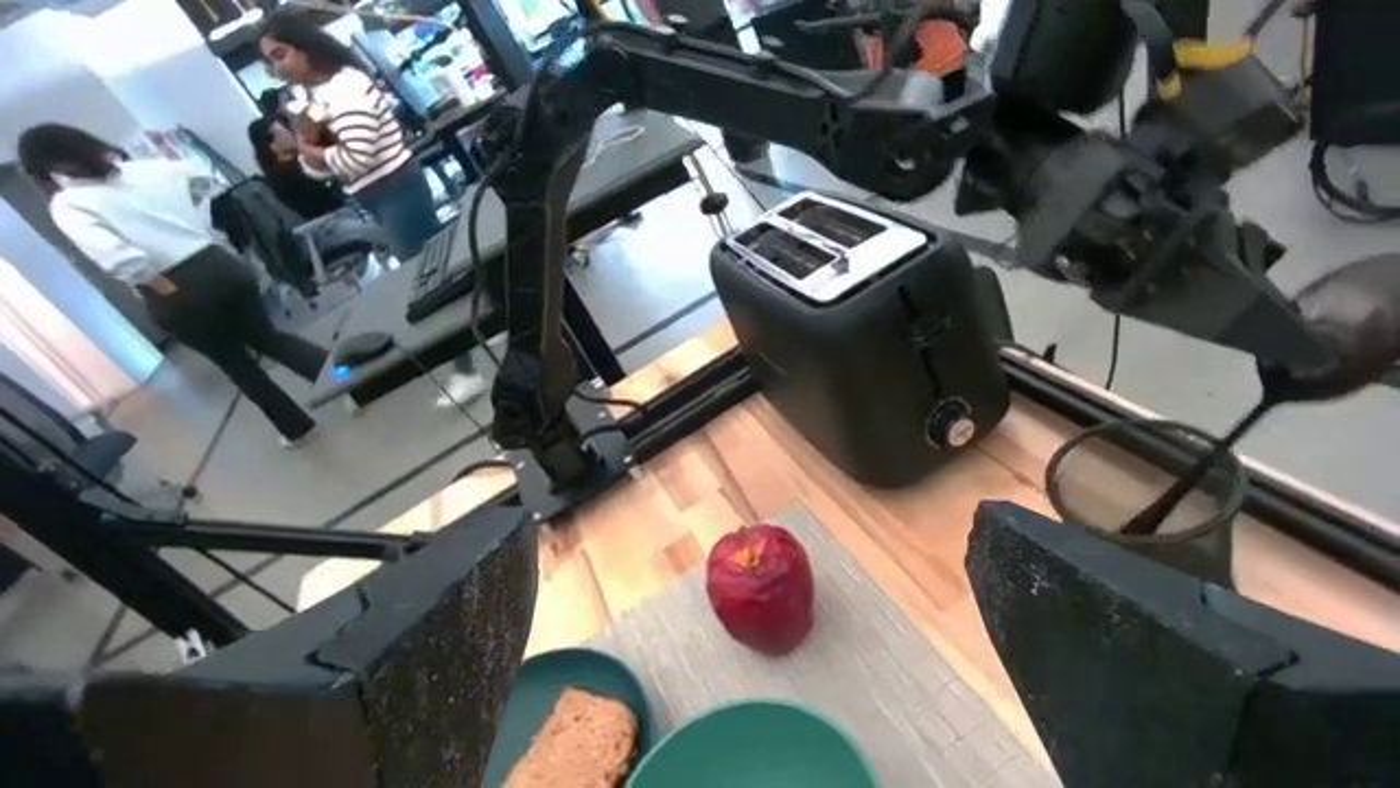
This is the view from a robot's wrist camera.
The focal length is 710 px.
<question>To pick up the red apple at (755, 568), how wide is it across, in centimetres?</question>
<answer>Around 6.9 centimetres across.</answer>
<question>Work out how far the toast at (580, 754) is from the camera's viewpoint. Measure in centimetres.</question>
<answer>Around 47.9 centimetres.</answer>
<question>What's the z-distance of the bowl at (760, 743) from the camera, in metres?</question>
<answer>Roughly 0.399 metres from the viewpoint.</answer>
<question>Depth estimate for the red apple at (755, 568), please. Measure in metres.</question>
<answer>It's roughly 0.461 metres from the lens.</answer>
